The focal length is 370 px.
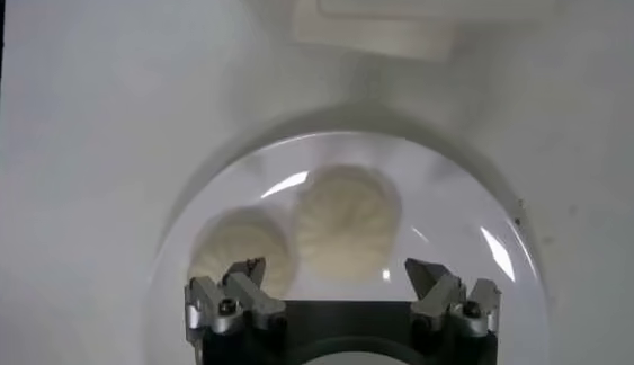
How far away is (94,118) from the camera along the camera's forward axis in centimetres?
31.4

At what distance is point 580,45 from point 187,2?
0.336m

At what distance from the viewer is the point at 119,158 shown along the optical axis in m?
0.314

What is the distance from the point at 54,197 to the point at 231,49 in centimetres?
19.7

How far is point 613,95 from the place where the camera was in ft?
1.001

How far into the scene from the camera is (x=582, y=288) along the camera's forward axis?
30.4 cm

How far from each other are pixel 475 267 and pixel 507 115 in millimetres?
129

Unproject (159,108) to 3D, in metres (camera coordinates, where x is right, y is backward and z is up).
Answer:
(-0.134, -0.313, 0.063)

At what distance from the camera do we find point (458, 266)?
299 mm

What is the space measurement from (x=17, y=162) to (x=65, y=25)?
0.411ft

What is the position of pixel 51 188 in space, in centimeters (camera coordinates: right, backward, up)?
(-22.7, -31.5, -0.5)

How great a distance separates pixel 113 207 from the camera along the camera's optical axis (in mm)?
313

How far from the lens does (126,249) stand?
12.32 inches

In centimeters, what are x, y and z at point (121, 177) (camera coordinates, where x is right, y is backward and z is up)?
(-16.7, -31.4, 0.4)

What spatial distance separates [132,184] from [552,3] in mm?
388

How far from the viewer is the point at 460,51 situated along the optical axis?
0.309 metres

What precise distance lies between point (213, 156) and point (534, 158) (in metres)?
0.270

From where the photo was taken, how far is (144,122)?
1.029 ft
